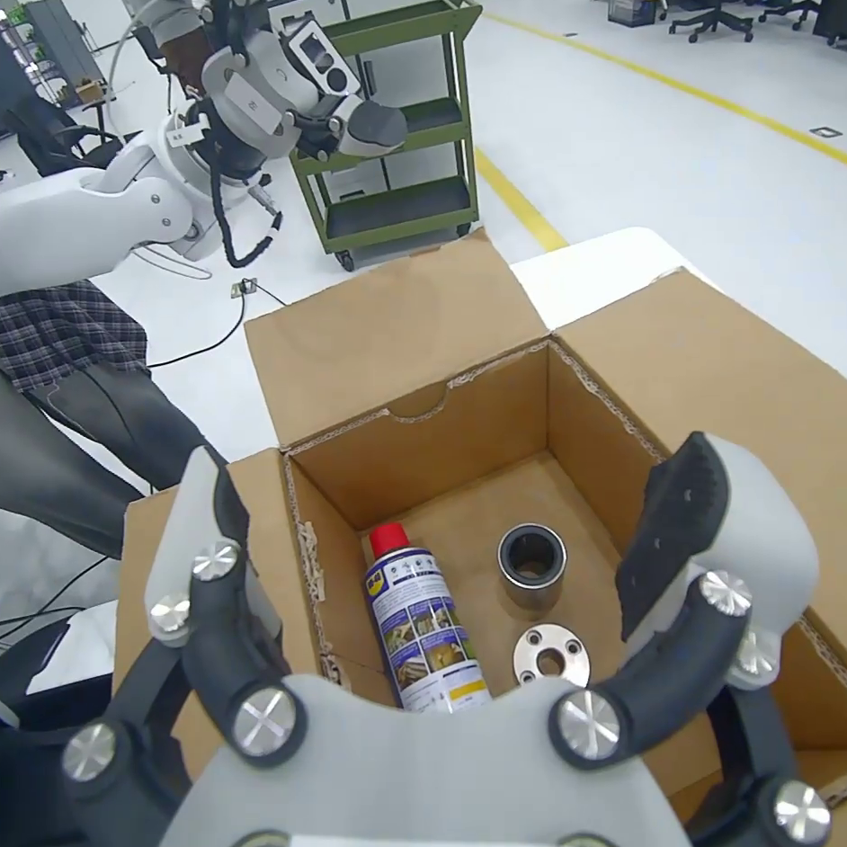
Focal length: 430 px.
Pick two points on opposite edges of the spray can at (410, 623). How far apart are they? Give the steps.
True size ≈ 6.0 cm
Edges: (380, 635), (454, 606)
Size in pixels = √((454 − 380)² + (635 − 606)²) = 79 px
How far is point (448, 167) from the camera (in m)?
1.689
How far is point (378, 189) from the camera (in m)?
1.738
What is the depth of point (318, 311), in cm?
36.5
